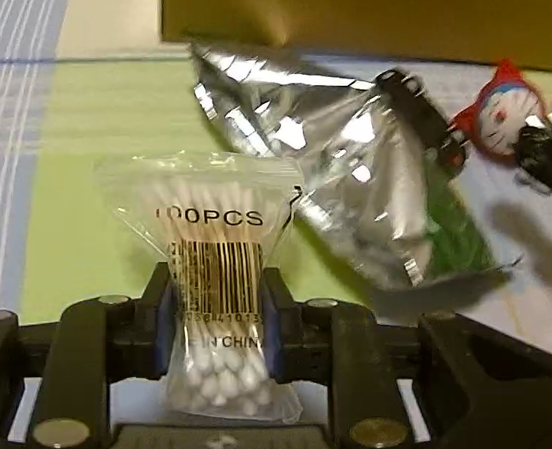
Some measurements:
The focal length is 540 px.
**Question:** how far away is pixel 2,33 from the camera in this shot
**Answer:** Looks like 0.295 m.

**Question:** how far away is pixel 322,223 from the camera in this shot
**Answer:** Looks like 0.231 m.

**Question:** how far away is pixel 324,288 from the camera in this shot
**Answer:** Looks like 0.234 m.

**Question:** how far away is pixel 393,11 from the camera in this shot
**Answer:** Looks like 0.305 m.

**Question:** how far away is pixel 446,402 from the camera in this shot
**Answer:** Looks like 0.081 m.

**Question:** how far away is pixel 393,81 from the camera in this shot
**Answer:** Looks like 0.287 m.

